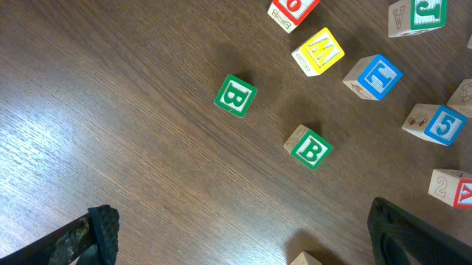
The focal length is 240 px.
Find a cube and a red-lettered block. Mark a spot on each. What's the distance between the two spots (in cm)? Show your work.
Cube: pixel (435, 122), depth ≈ 22.1 cm
Red-lettered block: pixel (282, 13), depth ≈ 20.7 cm
Difference across the image ≈ 17.3 cm
Depth difference = 22.1 − 20.7 = 1.4 cm
Total distance = √(difference across the image² + depth difference²) = √(17.3² + 1.4²) = 17.4 cm
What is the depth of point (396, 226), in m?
0.076
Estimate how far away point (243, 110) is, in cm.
21.9
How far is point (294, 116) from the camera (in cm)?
25.1
